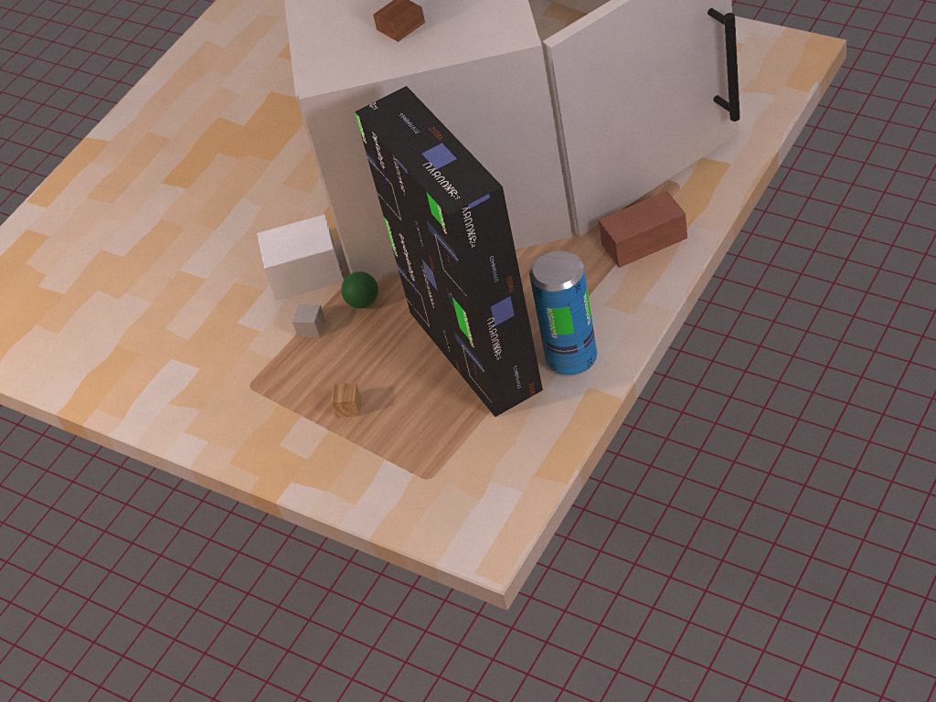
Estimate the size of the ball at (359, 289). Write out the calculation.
Actual span ≈ 3.9 cm
Opposite edges: (346, 303), (372, 277)
Span in the image = √((372 − 346)² + (303 − 277)²) = 37 px
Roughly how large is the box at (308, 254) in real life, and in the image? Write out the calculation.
Actual span ≈ 7.8 cm
Opposite edges: (264, 266), (335, 247)
Span in the image = √((335 − 264)² + (266 − 247)²) = 73 px
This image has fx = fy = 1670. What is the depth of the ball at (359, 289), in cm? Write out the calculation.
Distance from the camera = focal length × actual span / span in the image = 1670 × 3.9 / 37 = 176.0 cm
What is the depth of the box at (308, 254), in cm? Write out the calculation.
Distance from the camera = focal length × actual span / span in the image = 1670 × 7.8 / 73 = 178.4 cm
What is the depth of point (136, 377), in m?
1.79
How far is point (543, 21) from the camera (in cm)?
207.4
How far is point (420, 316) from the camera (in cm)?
174.7
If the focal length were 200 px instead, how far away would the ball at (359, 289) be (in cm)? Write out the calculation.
Distance from the camera = focal length × actual span / span in the image = 200 × 3.9 / 37 = 21.1 cm
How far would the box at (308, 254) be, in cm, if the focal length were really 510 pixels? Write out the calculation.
Distance from the camera = focal length × actual span / span in the image = 510 × 7.8 / 73 = 54.5 cm
